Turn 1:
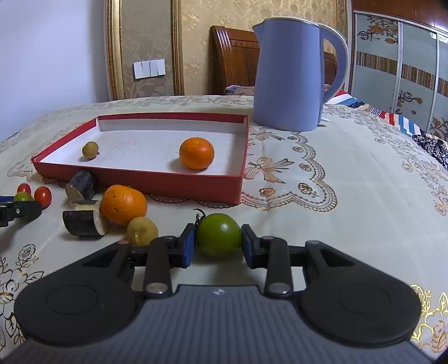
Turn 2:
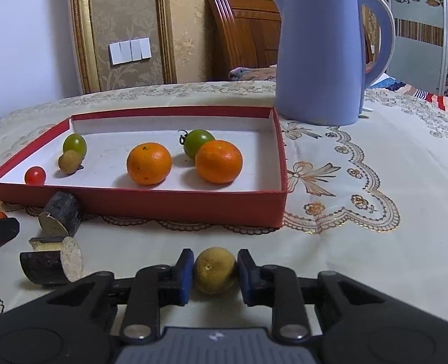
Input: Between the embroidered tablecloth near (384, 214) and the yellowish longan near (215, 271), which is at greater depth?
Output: The embroidered tablecloth
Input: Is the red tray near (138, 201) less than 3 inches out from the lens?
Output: No
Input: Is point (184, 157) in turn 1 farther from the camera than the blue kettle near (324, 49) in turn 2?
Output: No
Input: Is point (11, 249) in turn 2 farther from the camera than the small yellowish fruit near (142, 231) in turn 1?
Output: Yes
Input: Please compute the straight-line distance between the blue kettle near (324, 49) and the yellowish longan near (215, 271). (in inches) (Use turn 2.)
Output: Around 13.7 inches
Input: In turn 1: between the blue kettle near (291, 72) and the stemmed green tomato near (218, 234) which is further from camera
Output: The blue kettle
